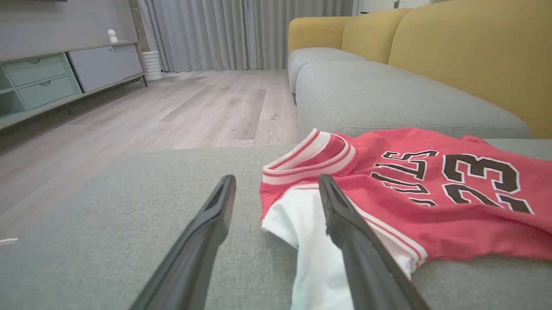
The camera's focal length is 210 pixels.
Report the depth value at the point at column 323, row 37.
238 cm
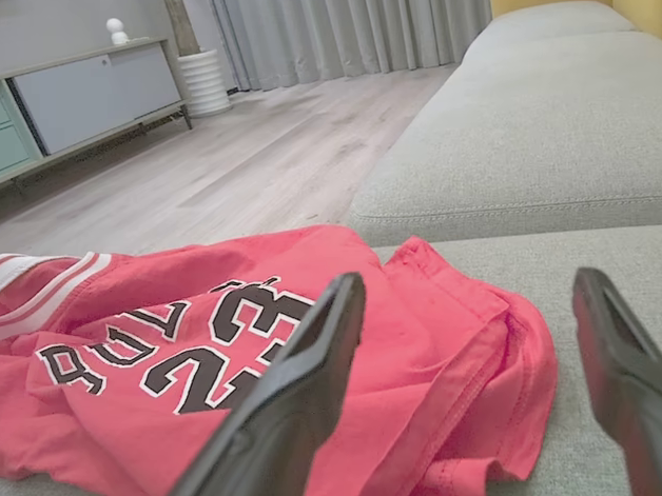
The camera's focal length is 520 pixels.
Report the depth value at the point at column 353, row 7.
354 cm
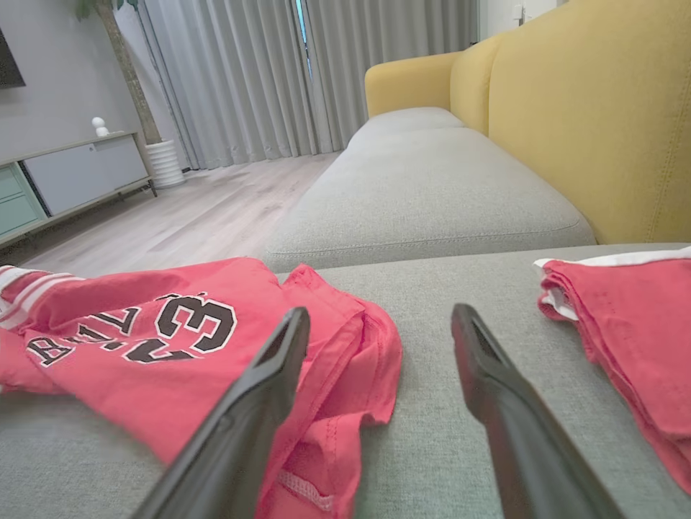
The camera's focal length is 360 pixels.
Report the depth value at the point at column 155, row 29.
341 cm
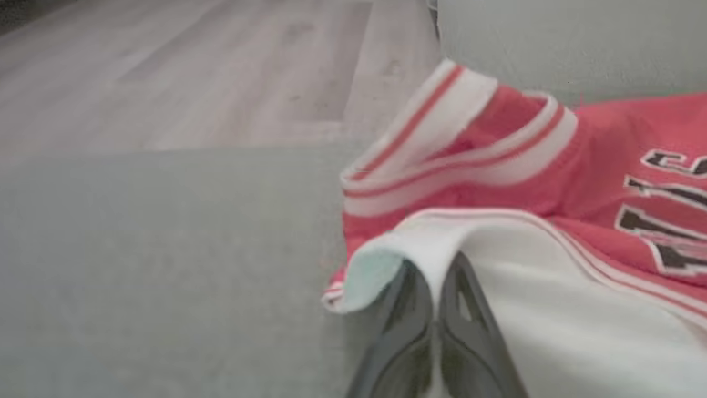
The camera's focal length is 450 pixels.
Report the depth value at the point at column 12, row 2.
255 cm
